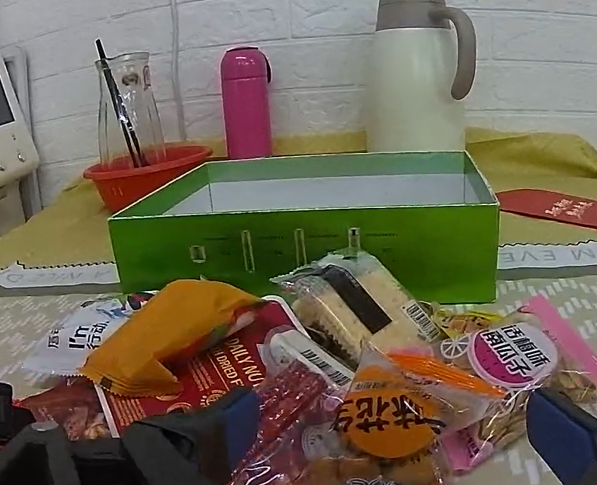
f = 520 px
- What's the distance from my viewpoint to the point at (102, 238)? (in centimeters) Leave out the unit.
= 59.2
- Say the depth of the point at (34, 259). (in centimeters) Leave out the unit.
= 54.6
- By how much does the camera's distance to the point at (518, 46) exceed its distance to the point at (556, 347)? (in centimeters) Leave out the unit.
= 47.1
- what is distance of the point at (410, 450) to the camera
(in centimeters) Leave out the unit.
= 17.3
